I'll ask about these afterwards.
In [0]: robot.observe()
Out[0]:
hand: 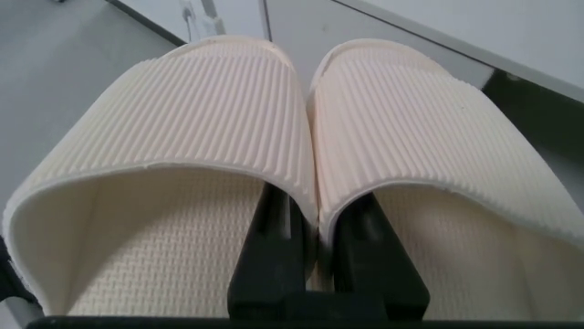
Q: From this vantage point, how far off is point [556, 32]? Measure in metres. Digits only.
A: 0.26
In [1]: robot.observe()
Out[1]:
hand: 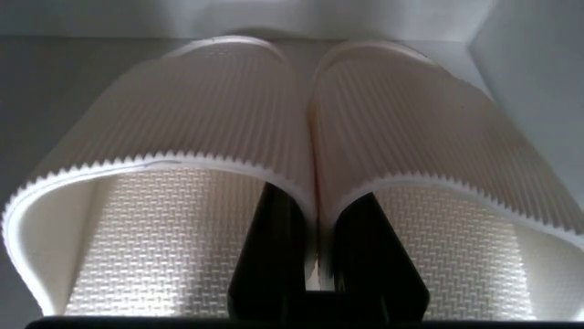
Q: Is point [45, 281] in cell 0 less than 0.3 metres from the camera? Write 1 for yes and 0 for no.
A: 1
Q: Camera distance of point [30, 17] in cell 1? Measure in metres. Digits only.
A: 0.23
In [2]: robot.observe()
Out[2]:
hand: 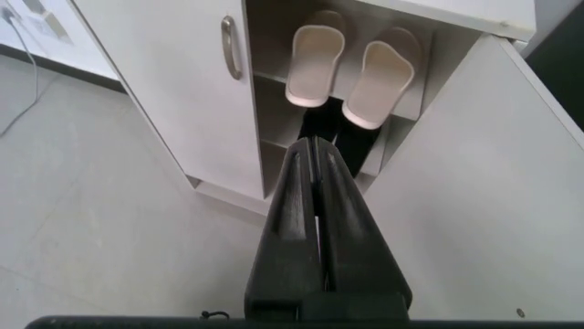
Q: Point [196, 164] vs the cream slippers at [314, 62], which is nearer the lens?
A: cream slippers at [314, 62]
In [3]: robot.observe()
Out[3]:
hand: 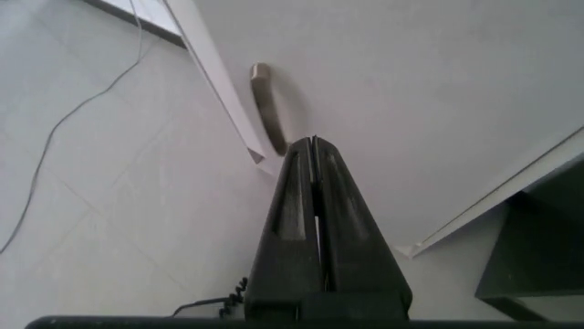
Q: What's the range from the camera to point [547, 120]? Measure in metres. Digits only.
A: 0.26
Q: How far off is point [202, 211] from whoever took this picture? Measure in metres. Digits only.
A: 1.07
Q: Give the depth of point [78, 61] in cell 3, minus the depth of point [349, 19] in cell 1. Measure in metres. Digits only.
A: 1.24
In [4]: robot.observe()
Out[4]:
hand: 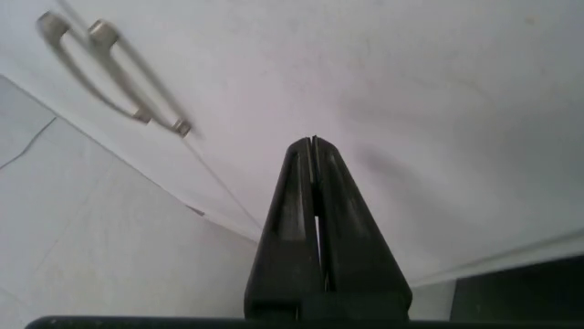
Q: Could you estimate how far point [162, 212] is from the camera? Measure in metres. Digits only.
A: 1.02
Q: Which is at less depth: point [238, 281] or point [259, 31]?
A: point [259, 31]
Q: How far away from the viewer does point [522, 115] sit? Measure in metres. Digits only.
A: 0.11
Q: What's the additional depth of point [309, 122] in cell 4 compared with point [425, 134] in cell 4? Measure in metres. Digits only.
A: 0.03
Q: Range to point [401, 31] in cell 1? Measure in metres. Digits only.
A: 0.24
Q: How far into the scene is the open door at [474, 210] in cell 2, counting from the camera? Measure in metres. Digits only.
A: 0.37
